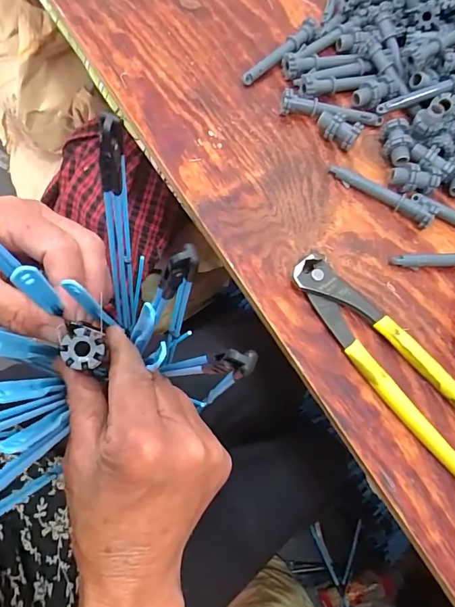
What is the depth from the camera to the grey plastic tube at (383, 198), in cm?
36.2
